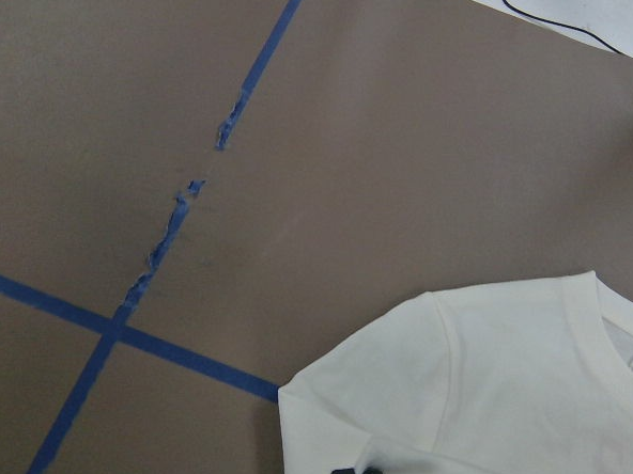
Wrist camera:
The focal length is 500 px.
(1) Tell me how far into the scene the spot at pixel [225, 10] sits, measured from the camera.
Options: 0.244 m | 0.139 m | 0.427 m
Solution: 0.427 m
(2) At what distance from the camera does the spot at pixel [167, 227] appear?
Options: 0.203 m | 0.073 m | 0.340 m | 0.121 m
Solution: 0.340 m
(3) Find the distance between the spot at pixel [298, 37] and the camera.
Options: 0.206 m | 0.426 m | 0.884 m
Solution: 0.426 m
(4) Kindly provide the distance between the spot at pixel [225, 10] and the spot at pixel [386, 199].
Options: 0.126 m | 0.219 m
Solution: 0.219 m
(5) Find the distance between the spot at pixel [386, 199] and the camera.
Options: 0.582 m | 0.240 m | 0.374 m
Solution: 0.374 m
